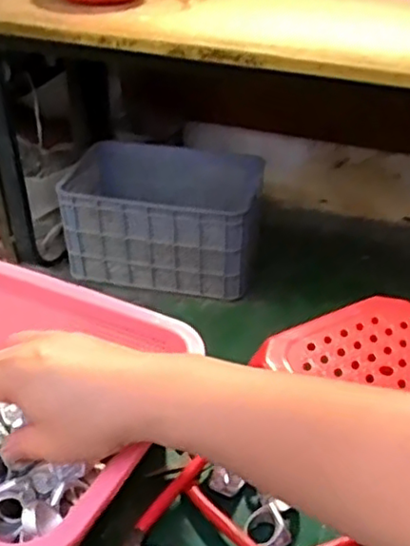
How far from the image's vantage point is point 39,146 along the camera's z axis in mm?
1829

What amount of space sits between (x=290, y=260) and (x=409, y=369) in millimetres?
1013

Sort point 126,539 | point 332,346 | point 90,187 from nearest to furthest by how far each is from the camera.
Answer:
point 126,539 → point 332,346 → point 90,187

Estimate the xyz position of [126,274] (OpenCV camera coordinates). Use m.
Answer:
(-0.212, 0.005, 1.729)

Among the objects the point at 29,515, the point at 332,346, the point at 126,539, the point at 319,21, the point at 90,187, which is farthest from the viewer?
the point at 90,187

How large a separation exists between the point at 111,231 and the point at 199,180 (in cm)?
30.0

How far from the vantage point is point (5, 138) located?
4.921 feet

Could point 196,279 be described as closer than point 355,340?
No

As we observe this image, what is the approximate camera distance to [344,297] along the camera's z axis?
1.74m

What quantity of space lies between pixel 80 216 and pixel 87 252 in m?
0.10

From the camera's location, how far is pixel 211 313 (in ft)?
5.14

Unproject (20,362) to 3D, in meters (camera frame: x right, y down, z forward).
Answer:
(-0.094, 0.046, 0.322)

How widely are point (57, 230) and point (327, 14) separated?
36.30 inches

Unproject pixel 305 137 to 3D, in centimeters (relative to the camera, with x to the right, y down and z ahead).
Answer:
(31.2, -41.8, 197.0)

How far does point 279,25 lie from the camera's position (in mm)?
1647

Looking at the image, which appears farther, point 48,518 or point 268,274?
point 268,274

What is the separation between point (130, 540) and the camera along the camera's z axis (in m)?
0.36

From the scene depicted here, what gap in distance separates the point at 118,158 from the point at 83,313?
4.548 feet

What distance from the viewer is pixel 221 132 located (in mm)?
2023

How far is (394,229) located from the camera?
1.89 metres

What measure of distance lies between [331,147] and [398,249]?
36.5cm

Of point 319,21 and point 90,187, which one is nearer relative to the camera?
point 319,21

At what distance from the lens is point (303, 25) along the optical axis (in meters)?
1.63
